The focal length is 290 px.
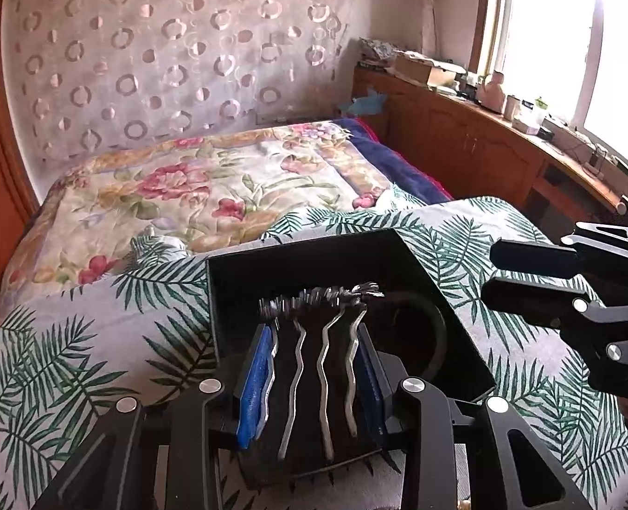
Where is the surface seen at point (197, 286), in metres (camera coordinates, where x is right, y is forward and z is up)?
(-0.093, 0.216, -0.025)

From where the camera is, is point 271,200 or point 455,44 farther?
point 455,44

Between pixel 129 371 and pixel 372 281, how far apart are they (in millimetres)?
187

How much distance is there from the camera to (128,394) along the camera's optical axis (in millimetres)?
144

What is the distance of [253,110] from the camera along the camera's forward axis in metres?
1.752

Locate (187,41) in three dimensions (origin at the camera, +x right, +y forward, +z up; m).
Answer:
(-0.758, 1.237, 1.296)

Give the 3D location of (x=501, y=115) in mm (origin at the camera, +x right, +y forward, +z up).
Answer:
(1022, 1175, 770)

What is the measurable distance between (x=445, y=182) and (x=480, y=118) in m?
0.445

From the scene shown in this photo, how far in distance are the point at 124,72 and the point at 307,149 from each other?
131.5cm

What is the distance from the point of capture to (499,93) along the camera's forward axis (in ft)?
3.643

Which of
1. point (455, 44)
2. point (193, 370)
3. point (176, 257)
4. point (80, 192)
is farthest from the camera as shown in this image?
point (455, 44)

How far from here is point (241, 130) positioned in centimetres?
181.4

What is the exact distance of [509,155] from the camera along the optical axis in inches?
40.29

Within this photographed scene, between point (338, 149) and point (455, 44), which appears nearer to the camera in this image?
point (338, 149)

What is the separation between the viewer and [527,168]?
0.961m

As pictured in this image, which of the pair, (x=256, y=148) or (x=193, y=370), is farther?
(x=256, y=148)

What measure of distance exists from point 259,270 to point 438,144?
61.61 inches

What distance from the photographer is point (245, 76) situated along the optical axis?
1.564 meters

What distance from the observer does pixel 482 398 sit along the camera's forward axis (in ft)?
0.357

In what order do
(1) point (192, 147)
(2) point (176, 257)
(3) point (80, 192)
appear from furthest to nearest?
(1) point (192, 147), (3) point (80, 192), (2) point (176, 257)

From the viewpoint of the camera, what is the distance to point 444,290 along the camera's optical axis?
0.230 m

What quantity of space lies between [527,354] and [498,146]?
126.3 centimetres

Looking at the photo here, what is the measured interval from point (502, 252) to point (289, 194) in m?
0.731
